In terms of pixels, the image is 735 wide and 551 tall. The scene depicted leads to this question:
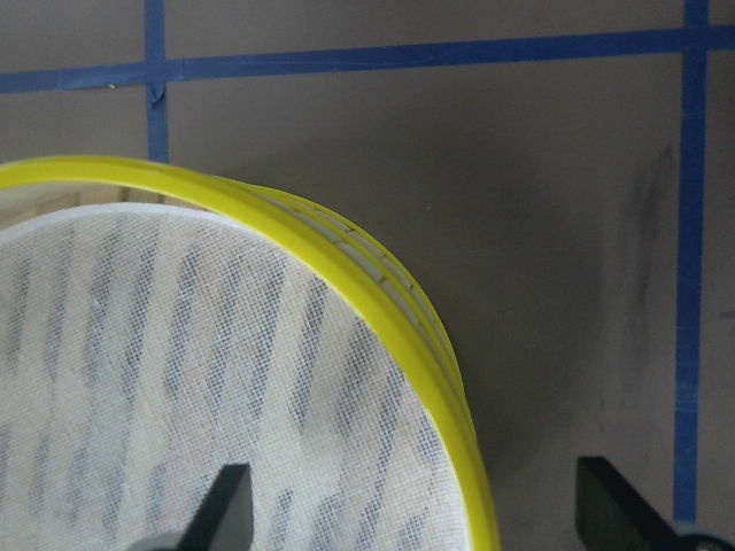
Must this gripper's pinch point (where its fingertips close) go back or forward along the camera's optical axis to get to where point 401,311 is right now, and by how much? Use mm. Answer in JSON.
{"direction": "back", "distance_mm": 31}

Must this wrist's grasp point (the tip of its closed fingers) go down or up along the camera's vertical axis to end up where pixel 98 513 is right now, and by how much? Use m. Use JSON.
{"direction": "down", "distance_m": 0.019}

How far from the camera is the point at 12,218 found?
0.151m

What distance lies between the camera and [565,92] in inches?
9.09

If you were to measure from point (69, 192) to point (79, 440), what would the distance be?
0.081m

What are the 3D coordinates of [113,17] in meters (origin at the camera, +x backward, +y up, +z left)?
(-0.250, 0.120, 0.124)

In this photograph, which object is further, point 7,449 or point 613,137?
point 613,137

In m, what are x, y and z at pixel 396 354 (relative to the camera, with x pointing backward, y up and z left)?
(-0.128, -0.020, -0.005)

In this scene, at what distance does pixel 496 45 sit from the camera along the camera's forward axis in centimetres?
23.3

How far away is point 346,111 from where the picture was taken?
241mm

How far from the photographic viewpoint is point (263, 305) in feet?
0.530

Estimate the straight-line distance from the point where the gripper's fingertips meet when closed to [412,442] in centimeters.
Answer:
0.9

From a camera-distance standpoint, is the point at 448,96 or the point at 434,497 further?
the point at 448,96

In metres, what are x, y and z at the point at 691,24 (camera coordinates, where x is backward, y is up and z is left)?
(-0.224, 0.105, -0.135)

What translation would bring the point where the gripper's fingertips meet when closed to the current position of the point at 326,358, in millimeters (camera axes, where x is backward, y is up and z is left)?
(-1, 34, 25)

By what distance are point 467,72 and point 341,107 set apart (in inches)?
2.29

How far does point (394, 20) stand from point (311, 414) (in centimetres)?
17.5

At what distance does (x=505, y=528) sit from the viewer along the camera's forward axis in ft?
0.810

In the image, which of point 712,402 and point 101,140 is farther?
point 101,140

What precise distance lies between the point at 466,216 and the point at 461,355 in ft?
0.208

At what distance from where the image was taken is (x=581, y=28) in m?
0.229

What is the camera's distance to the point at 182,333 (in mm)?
165

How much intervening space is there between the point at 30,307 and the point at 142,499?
0.235 ft

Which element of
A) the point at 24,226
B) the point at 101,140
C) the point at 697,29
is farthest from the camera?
the point at 101,140

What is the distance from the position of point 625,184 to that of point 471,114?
74 millimetres

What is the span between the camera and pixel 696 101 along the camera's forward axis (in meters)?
0.226

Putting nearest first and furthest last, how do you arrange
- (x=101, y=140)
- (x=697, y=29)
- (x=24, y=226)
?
(x=24, y=226) → (x=697, y=29) → (x=101, y=140)
